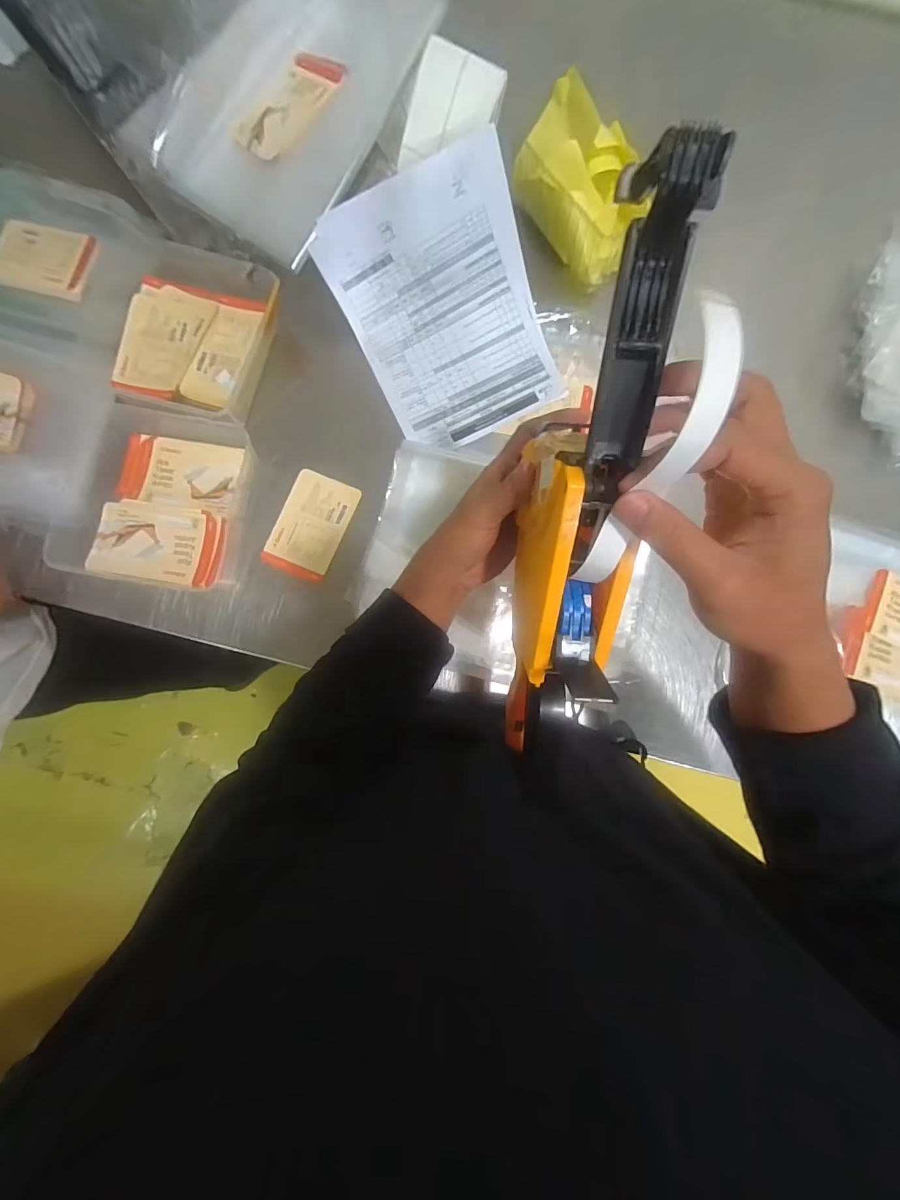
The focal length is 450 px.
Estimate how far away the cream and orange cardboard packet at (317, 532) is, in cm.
56.3
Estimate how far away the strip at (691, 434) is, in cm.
20.9
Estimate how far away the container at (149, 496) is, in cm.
53.6
